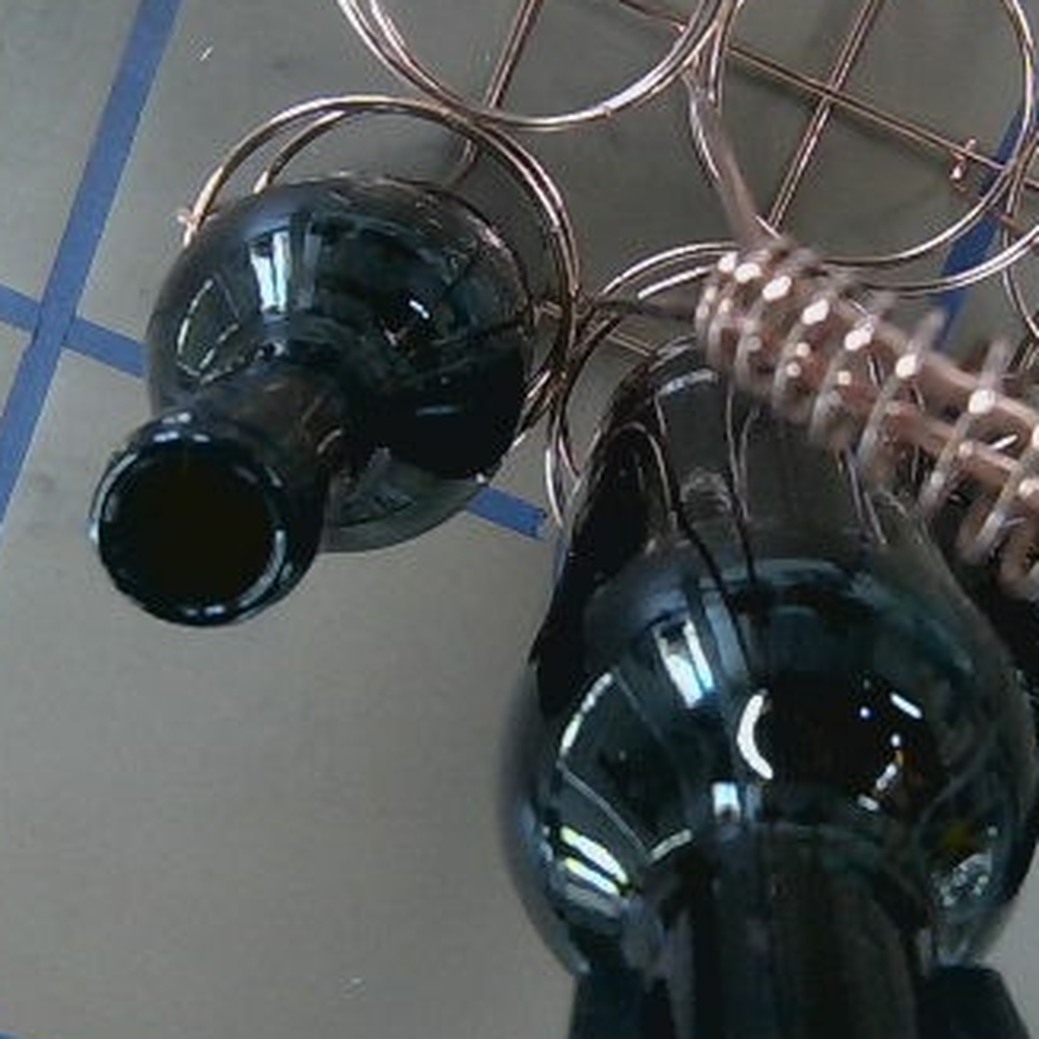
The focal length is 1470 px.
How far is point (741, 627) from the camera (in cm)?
17.7
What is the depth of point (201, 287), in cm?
26.4
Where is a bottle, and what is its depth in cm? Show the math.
Pixel: (341, 325)
Edges: (149, 357), (498, 465)
Span in the image = √((498 − 149)² + (465 − 357)²) = 365 px
True span ≈ 6.7 cm
Depth = focal length × true span ÷ span in the image = 1470 × 6.7 ÷ 365 = 27.0 cm
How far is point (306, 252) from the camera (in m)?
0.261
